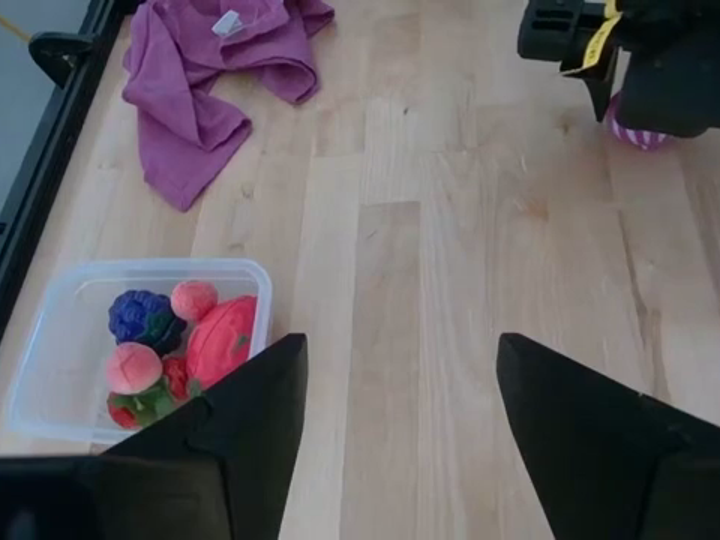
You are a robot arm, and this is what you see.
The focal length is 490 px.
Is the container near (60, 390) within a radius of 20 inches around the gripper fingertips? (Y/N)

Y

Is the purple cloth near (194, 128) within a radius of 33 inches around the gripper fingertips? (Y/N)

Y

